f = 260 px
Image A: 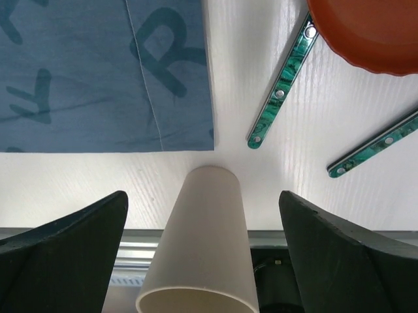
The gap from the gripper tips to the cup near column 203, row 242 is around 1.8 inches.
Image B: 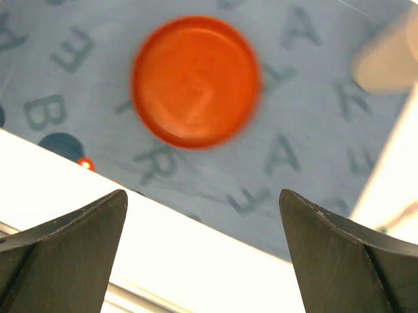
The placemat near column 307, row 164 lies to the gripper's right.
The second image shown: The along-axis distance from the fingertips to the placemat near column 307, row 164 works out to 5.9 inches.
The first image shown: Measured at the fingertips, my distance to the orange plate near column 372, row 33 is 5.9 inches.
